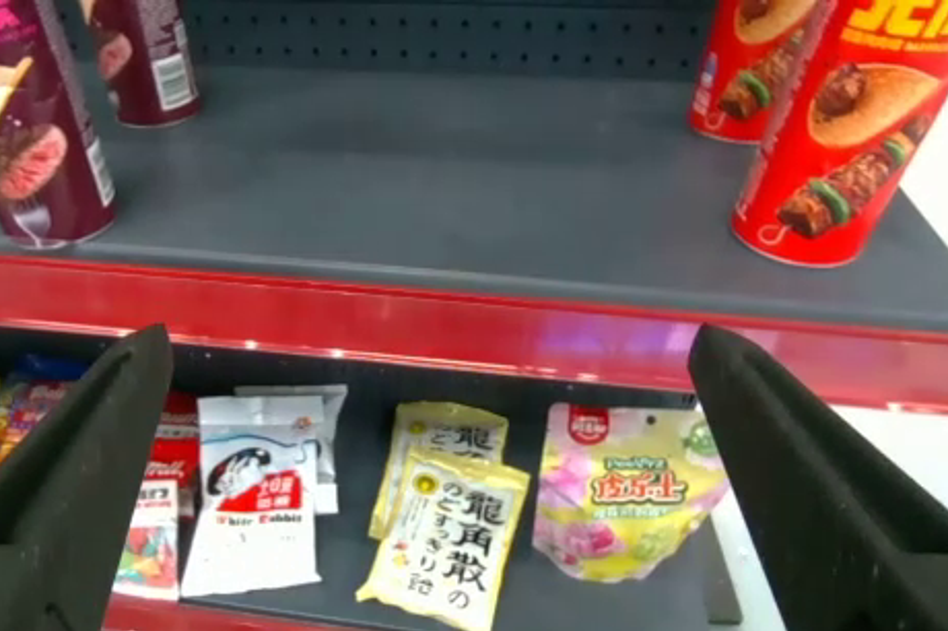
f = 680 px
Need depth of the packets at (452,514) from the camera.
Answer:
728mm.
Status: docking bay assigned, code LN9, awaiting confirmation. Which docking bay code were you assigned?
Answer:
LN9
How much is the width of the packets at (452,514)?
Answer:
122mm.
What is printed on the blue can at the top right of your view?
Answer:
That can is red, with meat skewers pictured.
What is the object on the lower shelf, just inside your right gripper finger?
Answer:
It is a yellow and pink pouch with a red logo at its top.
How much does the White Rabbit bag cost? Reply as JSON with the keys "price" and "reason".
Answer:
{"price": null, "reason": "I can't tell the price from the photo."}
